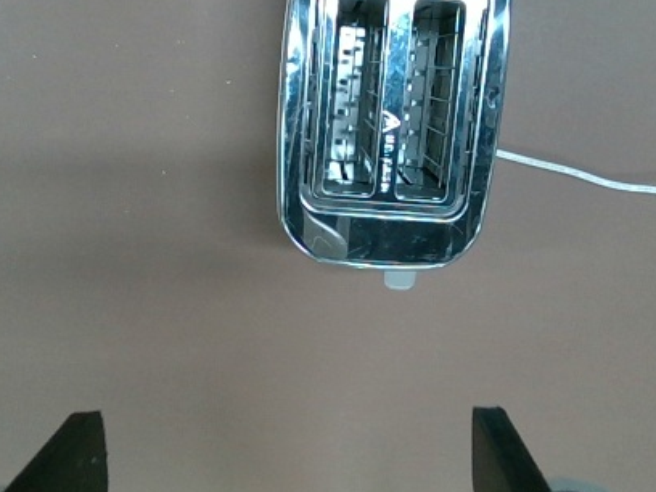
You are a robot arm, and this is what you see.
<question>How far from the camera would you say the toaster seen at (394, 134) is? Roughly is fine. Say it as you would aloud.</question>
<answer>four hundred twenty-nine millimetres</answer>
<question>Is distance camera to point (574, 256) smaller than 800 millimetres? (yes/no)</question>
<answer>yes</answer>
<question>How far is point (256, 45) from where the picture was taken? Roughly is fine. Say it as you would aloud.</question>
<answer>five hundred eighty-one millimetres</answer>
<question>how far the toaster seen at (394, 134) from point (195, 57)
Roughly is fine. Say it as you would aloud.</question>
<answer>two hundred fifty-four millimetres</answer>
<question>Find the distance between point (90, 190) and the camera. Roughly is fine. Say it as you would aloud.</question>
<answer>six hundred seventeen millimetres</answer>
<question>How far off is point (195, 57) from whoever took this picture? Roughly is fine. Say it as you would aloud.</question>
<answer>five hundred eighty-three millimetres</answer>
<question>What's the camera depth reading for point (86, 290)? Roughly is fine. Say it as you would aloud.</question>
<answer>six hundred forty-six millimetres</answer>
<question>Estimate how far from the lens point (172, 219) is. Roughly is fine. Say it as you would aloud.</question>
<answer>six hundred twenty-seven millimetres</answer>
